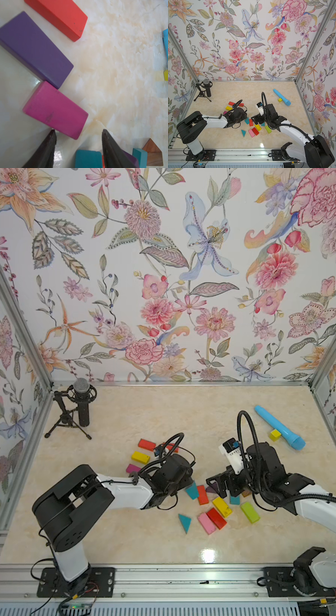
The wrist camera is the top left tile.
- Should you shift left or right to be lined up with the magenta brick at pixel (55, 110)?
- left
